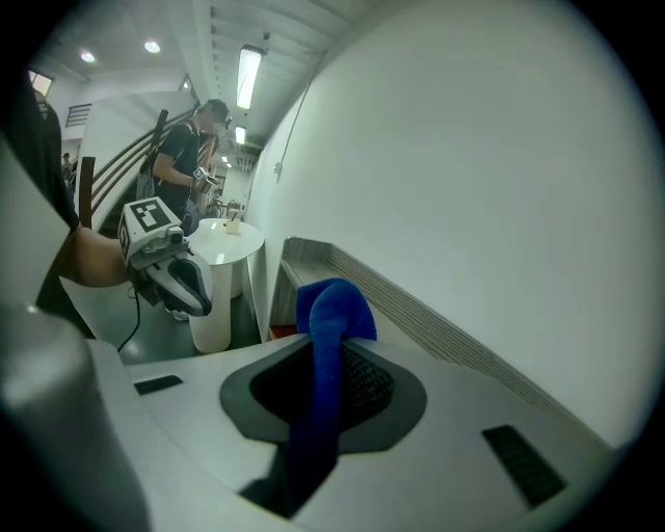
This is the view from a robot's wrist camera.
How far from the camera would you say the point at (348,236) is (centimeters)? 38.5 cm.
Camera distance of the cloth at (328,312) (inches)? 3.5 in.
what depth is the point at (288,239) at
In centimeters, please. 35.0 cm.
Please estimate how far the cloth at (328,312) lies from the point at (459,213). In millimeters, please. 229 mm.
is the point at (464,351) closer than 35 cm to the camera Yes.
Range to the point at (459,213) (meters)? 0.182 m.
